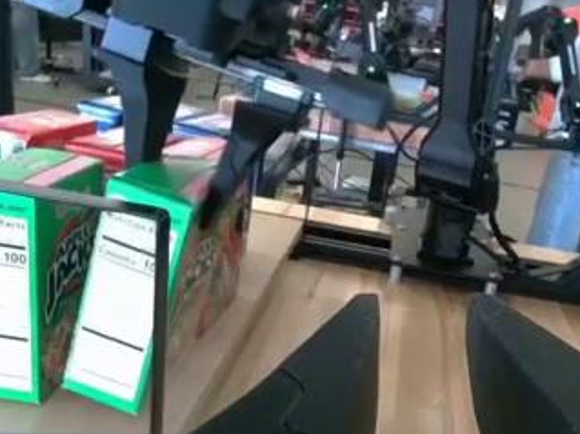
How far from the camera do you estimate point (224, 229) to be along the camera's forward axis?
1.334 ft

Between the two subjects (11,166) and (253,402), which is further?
(11,166)

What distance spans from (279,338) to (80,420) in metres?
0.209

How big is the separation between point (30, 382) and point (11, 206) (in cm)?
9.7

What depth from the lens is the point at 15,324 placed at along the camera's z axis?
31.8cm

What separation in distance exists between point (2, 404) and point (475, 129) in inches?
17.60

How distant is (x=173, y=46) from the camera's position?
0.296 m

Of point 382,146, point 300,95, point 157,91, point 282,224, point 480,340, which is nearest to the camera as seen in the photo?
point 480,340

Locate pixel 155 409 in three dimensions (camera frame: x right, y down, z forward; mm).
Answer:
(-58, 85, 270)

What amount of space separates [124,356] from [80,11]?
0.553 ft

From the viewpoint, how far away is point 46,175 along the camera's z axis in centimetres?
31.5

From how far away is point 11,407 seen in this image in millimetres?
331

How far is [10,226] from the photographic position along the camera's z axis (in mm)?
300

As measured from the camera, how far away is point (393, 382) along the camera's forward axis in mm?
460

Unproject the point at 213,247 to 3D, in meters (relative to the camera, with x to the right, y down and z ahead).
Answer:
(-0.046, 0.019, 0.380)

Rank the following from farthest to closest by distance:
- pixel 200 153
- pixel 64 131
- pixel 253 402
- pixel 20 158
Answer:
pixel 64 131
pixel 200 153
pixel 20 158
pixel 253 402

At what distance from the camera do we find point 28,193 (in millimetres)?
263

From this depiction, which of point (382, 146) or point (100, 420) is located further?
point (382, 146)

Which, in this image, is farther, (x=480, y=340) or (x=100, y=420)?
(x=100, y=420)

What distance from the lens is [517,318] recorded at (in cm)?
8.9

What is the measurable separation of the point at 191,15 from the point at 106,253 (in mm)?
118

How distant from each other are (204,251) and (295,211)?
0.424m

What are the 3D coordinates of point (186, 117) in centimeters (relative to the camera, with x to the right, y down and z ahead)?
(-8.3, -8.2, 50.3)
